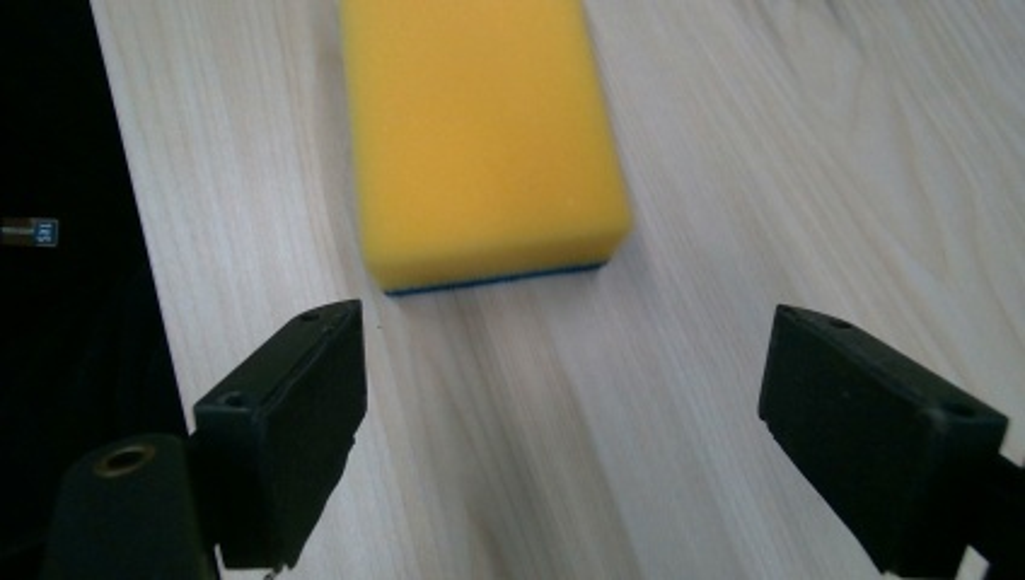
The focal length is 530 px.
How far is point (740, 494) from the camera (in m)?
0.156
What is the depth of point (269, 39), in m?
0.181
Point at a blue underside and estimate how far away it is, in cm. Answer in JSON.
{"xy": [588, 267], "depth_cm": 16.1}
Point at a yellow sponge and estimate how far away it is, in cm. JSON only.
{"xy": [491, 192], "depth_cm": 13.6}
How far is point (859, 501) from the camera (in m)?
0.072
